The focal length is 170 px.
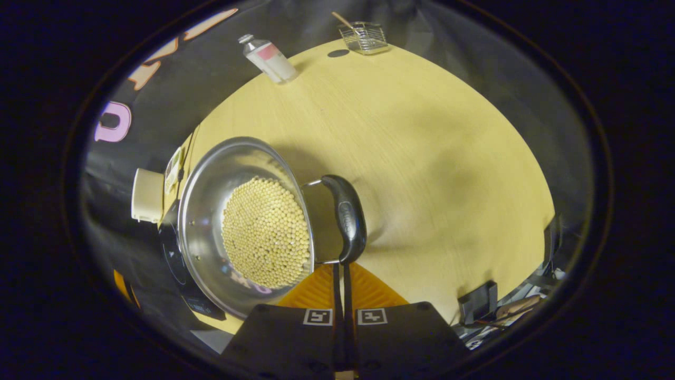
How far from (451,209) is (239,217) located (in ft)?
0.998

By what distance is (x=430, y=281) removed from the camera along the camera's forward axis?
153mm

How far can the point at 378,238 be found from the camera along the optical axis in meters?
0.181

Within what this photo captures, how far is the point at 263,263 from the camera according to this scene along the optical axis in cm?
21.8

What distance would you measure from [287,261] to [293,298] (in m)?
0.136

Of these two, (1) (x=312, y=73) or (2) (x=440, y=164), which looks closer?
(2) (x=440, y=164)

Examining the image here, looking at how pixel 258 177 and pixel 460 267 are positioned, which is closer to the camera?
pixel 460 267

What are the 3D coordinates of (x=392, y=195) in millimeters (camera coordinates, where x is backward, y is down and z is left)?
(-185, 1, -62)

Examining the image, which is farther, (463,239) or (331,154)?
(331,154)

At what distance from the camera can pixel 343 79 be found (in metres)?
0.238

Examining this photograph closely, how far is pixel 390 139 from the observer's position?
7.74 inches

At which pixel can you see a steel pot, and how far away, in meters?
(211, 211), 0.245 meters

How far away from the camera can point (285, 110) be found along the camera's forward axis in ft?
0.855

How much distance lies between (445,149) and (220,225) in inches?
15.08

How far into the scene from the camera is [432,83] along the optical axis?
189mm

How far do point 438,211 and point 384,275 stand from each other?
103 mm

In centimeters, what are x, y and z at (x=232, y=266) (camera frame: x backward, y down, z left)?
(-23.7, 14.7, 19.1)

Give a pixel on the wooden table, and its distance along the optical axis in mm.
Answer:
[422, 158], 181 mm

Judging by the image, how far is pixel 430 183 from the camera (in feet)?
0.570
